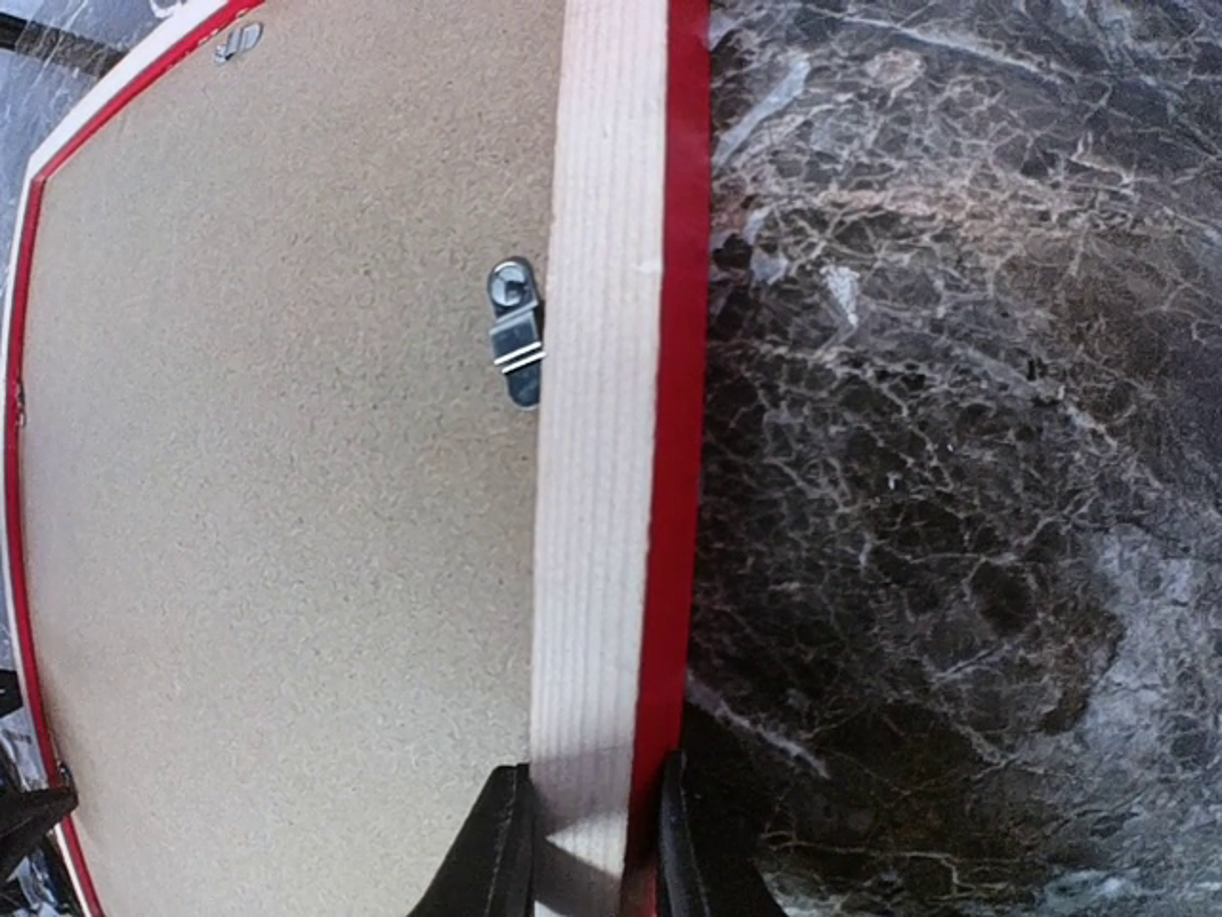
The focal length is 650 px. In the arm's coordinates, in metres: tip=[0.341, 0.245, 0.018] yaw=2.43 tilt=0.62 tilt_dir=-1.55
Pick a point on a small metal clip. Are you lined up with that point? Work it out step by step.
Small metal clip: pixel (516, 300)
Spot straight below the gripper: (596, 791)
Error right in the image ≈ -0.013 m
Error up in the image ≈ 0.077 m
Image right, in the arm's axes = (cos(yaw), sin(yaw)) = (cos(2.43), sin(2.43)) = (-0.757, 0.653)
Image up, in the arm's axes = (-sin(yaw), cos(yaw)) = (-0.653, -0.757)
Move = error right × image right + error up × image up = -0.013 × (-0.757, 0.653) + 0.077 × (-0.653, -0.757) = (-0.040, -0.067) m
Target = tip + move = (0.341, 0.245) + (-0.040, -0.067) = (0.301, 0.178) m
Length of the move = √((-0.040)² + (-0.067)²) = 0.078 m
Lined up (within 0.02 m)? 0.078 ≥ 0.02, so no
